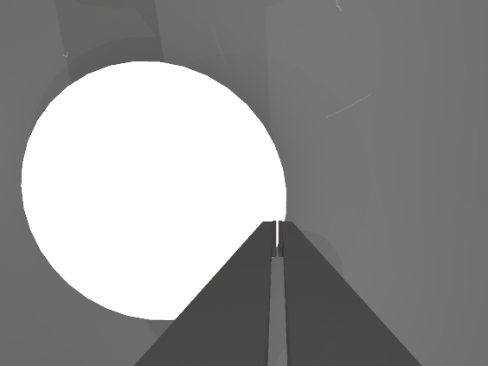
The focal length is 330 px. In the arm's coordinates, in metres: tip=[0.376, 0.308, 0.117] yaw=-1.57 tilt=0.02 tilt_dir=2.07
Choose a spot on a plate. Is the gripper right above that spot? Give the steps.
Plate: pixel (148, 184)
Where the gripper would land: (278, 210)
Gap right in the picture ≈ -0.074 m
Gap up in the picture ≈ 0.010 m
Picture right, in the arm's axes = (cos(yaw), sin(yaw)) = (cos(-1.57), sin(-1.57)) = (0.001, -1.000)
Picture up, in the arm's axes = (-sin(yaw), cos(yaw)) = (1.000, 0.001)
Move = gap right * picture right + gap up * picture up = -0.074 * (0.001, -1.000) + 0.010 * (1.000, 0.001) = (0.010, 0.074) m
Target = tip + move = (0.376, 0.308) + (0.010, 0.074) = (0.386, 0.382) m
Distance to move = sqrt(0.010^2 + 0.074^2) = 0.075 m
Lined up (within 0.02 m)? 0.075 >= 0.02, so no
